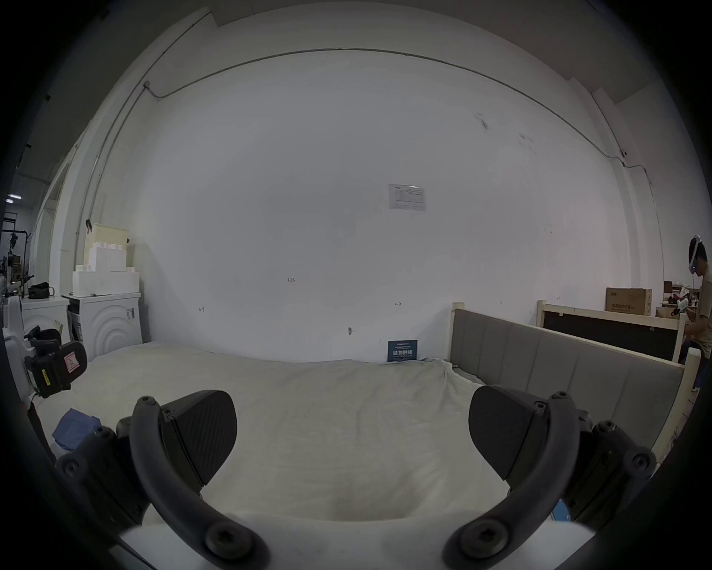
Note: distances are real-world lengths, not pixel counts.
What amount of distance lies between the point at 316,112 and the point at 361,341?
156.8 centimetres

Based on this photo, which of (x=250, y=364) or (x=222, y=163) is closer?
(x=250, y=364)

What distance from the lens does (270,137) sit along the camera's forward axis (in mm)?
1135

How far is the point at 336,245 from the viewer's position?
1.172 m

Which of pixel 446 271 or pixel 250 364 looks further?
pixel 446 271

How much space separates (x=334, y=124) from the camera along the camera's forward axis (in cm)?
114.9

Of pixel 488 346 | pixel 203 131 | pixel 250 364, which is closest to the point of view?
pixel 488 346

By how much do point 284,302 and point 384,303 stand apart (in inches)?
22.70

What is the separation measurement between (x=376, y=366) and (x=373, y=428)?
51.6 centimetres

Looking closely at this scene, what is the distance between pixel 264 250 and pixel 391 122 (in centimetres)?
120.8

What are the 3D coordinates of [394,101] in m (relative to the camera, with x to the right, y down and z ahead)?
(0.279, -1.365, 1.159)

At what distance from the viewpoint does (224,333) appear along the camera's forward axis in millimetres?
1146

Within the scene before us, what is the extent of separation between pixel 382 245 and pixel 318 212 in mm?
417

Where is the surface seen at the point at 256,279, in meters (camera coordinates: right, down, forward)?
(-0.589, -0.036, 1.156)

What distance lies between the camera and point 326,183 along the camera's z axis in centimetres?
116.1

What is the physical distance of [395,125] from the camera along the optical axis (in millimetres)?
1164

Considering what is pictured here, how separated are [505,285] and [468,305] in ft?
1.112

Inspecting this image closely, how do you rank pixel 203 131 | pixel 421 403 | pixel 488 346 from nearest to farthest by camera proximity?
pixel 421 403 → pixel 488 346 → pixel 203 131

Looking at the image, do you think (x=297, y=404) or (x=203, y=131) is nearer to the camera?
(x=297, y=404)

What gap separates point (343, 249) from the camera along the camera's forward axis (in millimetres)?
1174

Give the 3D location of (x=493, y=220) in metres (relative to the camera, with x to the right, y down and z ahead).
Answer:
(0.939, -0.448, 1.206)

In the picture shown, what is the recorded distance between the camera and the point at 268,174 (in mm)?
1145

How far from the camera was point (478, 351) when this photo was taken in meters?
0.800
